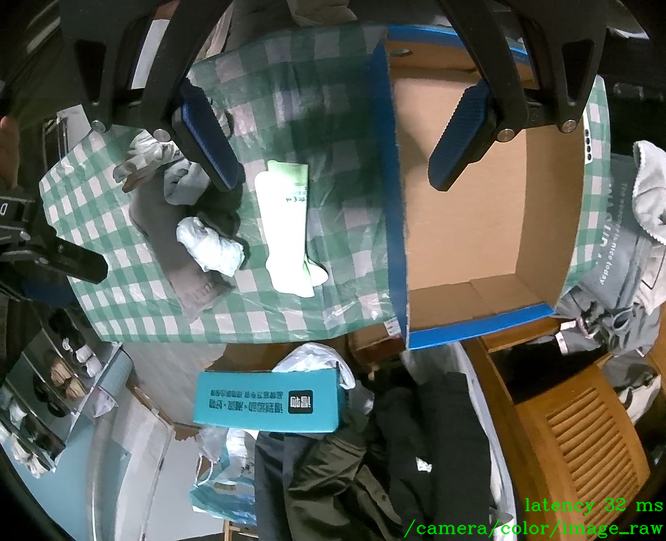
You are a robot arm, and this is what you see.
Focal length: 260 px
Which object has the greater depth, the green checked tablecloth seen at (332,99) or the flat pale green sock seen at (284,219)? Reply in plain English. Farther: the flat pale green sock
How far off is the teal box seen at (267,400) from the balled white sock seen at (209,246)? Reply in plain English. Estimated: 358 millimetres.
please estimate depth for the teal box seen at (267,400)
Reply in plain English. 456 millimetres from the camera.
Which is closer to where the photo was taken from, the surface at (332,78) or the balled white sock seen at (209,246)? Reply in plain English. The surface at (332,78) sits closer.
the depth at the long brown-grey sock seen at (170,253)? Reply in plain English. Its depth is about 270 millimetres.
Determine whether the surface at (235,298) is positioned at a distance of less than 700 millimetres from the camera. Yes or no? Yes
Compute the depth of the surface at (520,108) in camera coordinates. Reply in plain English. Looks like 50 millimetres.
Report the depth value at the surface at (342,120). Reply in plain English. Close to 249 millimetres.
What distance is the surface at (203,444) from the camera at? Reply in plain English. It's 438 millimetres away.
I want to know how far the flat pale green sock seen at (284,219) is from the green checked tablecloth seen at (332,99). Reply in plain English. About 148 millimetres.
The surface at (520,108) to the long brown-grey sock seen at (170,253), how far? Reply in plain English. 342 millimetres
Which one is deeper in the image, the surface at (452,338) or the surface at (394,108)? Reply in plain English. The surface at (452,338) is the more distant one.
